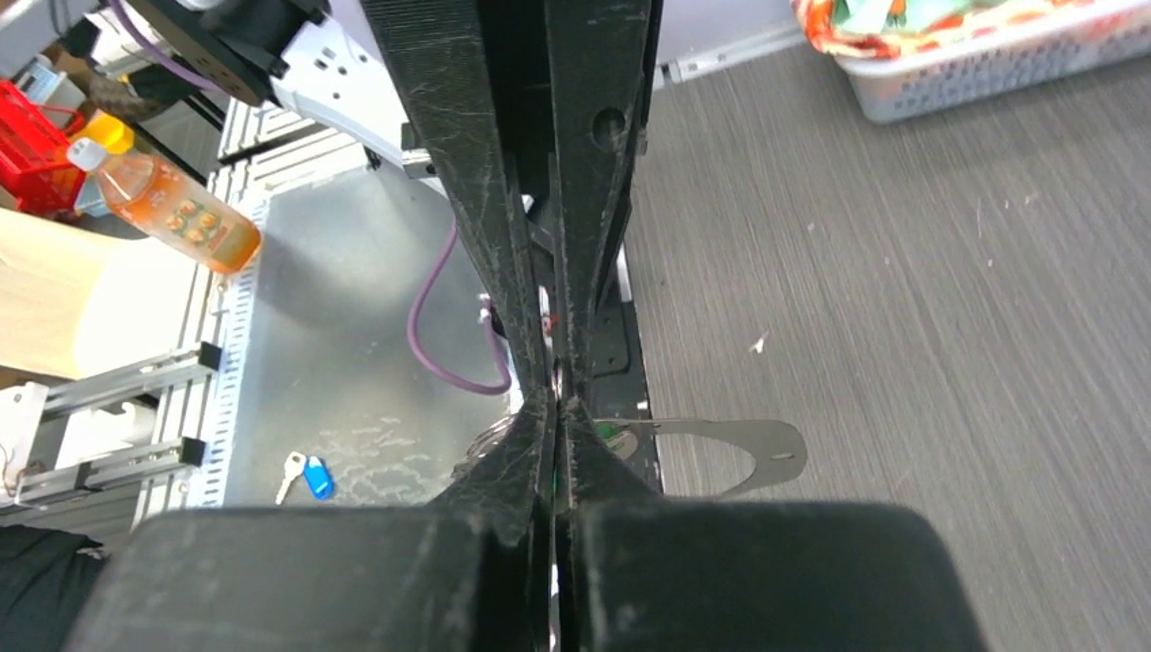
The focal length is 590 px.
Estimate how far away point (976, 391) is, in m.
0.43
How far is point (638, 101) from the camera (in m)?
0.13
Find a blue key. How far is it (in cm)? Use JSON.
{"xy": [318, 476], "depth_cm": 58.3}
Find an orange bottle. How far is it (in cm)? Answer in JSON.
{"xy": [158, 200], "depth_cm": 62.9}
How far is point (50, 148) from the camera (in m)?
2.33
